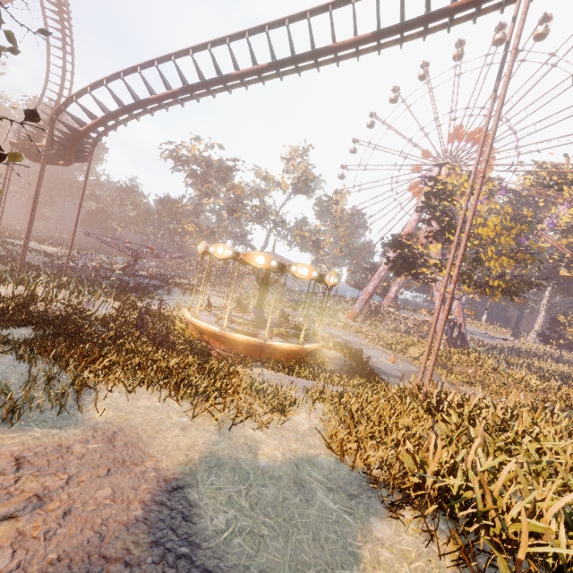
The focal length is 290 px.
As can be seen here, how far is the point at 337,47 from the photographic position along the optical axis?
12.0 m

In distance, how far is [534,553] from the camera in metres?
4.02

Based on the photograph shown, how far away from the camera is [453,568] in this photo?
364cm

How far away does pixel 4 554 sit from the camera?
262 cm

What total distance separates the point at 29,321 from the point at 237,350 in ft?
25.5

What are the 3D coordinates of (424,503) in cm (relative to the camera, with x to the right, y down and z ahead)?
(216, 338, 446)

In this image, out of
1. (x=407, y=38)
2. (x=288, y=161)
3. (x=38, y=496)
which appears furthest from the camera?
(x=288, y=161)

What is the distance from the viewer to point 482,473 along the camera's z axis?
16.6 ft

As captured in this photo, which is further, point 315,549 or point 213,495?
point 213,495

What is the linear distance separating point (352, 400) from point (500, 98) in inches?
412

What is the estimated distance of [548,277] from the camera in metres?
26.4

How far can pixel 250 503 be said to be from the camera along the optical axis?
387 centimetres

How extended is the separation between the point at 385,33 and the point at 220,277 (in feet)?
166

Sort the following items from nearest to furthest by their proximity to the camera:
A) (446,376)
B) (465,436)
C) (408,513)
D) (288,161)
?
(408,513)
(465,436)
(446,376)
(288,161)

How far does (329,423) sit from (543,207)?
76854mm

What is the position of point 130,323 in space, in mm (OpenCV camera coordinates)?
(-8333, 1982, 15281)

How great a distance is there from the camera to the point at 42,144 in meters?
20.4

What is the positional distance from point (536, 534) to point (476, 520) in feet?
3.48

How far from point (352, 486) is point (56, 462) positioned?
432 centimetres

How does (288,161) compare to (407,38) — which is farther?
(288,161)

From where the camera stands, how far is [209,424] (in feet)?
17.9

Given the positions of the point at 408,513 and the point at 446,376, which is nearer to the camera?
the point at 408,513

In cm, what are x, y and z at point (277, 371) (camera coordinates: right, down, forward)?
(-38, 343, 1162)
